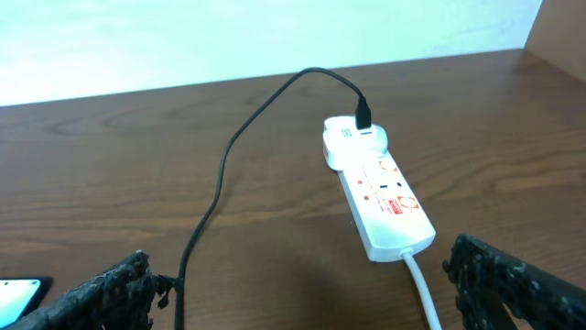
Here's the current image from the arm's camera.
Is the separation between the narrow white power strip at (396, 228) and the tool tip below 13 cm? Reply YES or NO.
NO
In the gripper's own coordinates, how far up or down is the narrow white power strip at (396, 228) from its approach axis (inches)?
3.7 in down
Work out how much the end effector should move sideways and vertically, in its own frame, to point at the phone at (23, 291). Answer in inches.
9.4 in left, then 5.6 in down
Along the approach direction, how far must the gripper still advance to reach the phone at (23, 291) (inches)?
approx. 4.7 in
